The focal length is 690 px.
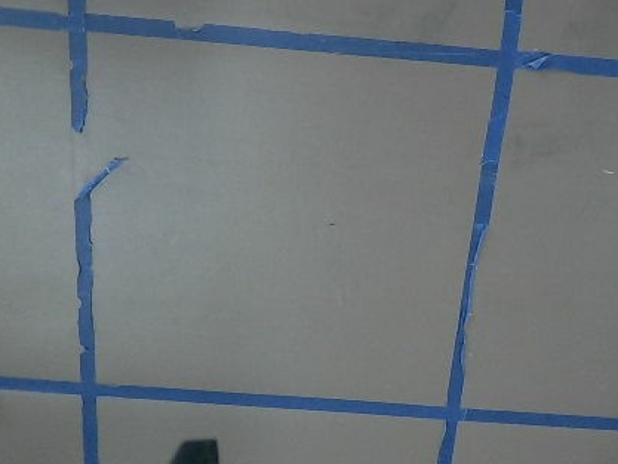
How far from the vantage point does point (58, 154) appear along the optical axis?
41.7 cm

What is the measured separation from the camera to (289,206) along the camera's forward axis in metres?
0.42

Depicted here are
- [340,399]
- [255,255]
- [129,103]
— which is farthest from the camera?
[340,399]

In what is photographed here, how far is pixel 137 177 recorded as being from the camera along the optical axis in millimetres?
418

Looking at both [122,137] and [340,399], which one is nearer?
[122,137]

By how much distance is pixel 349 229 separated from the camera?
42.1 cm

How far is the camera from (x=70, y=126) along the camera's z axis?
0.41 meters

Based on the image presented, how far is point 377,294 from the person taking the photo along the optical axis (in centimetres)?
43.4

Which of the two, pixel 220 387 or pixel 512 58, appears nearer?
pixel 512 58

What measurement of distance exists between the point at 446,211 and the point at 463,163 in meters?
0.03

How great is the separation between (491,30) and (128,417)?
13.39 inches

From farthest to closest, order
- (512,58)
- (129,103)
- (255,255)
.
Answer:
(255,255), (129,103), (512,58)

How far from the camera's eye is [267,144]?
15.98 inches

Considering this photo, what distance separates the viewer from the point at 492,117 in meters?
0.39

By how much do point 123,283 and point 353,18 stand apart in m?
0.21

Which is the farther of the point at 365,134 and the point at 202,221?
the point at 202,221

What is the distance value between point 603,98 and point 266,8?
0.20 meters

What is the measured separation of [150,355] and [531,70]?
29.6 cm

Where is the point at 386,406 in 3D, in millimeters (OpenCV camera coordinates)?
(52, 117, 462)

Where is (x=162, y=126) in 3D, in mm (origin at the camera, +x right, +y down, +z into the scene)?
(-85, -61, 407)

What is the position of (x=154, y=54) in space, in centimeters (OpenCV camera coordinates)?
(-8.6, -10.0, 39.2)

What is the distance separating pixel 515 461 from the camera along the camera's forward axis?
472 millimetres

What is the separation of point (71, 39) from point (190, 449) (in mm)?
311
